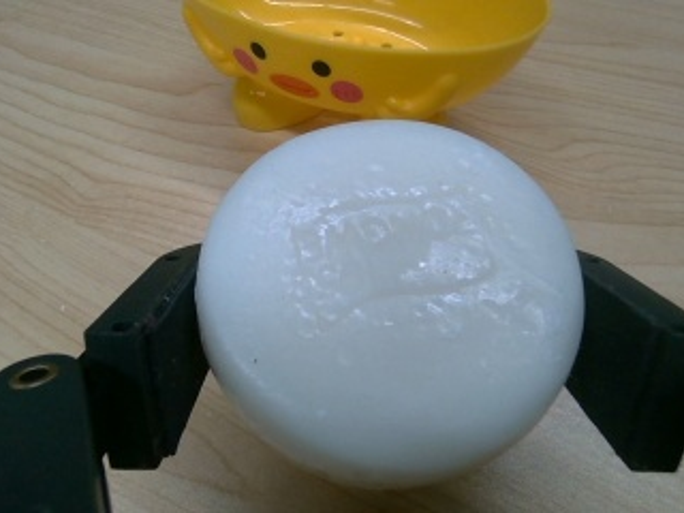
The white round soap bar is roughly 0.06m across.
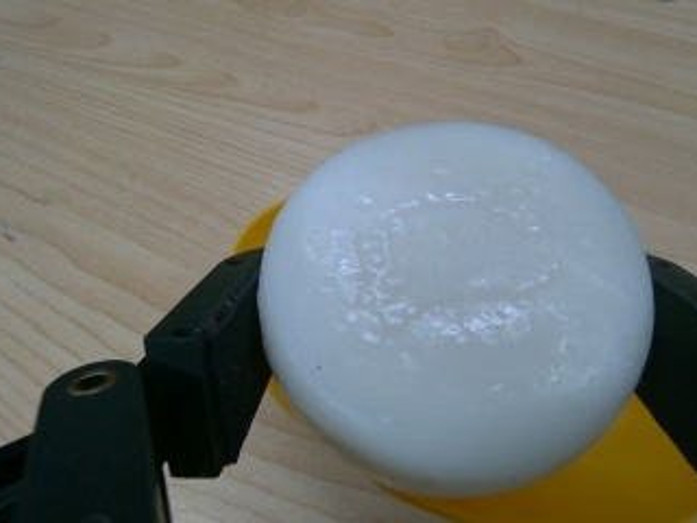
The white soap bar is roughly 0.06m across.
